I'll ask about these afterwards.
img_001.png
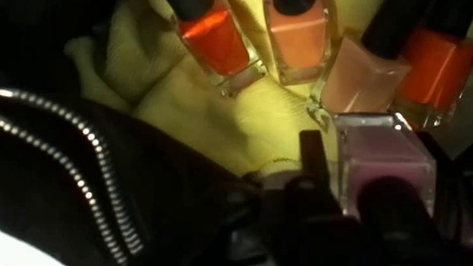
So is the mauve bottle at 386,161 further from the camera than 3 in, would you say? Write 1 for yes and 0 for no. 1
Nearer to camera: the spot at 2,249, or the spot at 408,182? the spot at 408,182
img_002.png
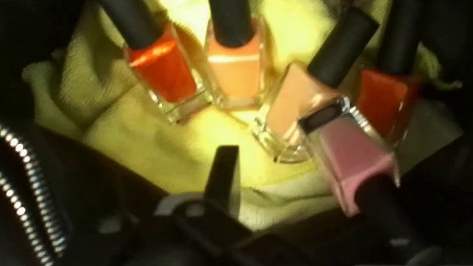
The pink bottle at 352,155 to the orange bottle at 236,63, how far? 2.5 in
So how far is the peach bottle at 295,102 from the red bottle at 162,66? 2.5 in
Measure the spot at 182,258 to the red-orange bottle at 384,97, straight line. 5.5 in
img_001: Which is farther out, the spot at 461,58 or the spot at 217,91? the spot at 217,91
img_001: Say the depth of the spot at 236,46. 8.5 in
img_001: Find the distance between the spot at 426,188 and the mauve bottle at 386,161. 0.5 in
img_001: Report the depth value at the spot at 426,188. 5.3 in
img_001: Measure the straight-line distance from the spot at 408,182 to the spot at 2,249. 15.4 in
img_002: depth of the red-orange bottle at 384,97 8.6 in
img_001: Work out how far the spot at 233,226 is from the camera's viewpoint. 4.4 in
